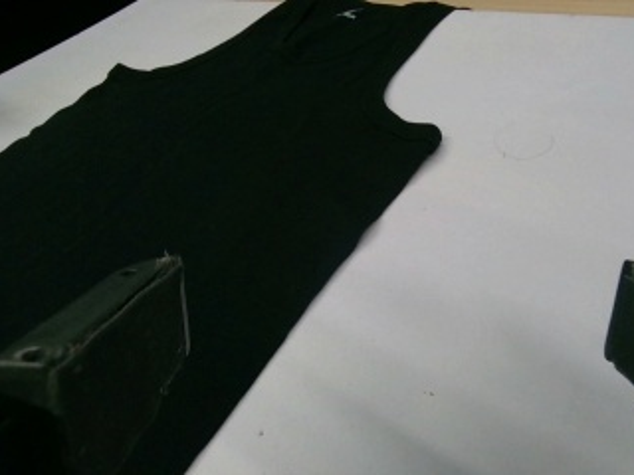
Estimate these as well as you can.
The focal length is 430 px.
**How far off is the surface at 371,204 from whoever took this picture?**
~23.7 cm

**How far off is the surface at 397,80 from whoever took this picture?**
~32.5 cm

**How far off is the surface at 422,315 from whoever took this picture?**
~18.4 cm

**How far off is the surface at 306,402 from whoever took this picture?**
~17.2 cm

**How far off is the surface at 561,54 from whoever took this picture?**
~29.4 cm

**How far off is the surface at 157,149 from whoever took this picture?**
~33.4 cm

